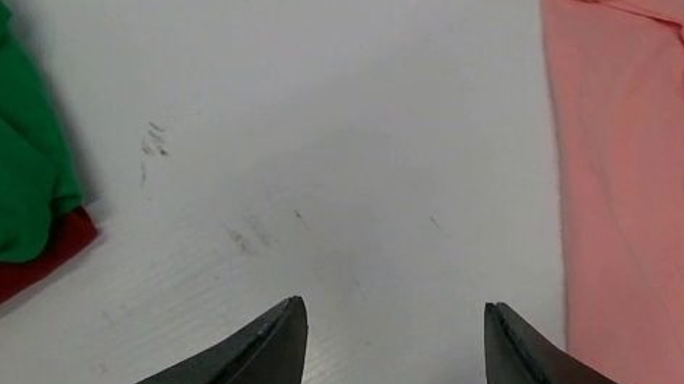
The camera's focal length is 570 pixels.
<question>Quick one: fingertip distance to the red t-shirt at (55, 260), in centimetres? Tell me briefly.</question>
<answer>Around 26.1 centimetres, I'd say.</answer>
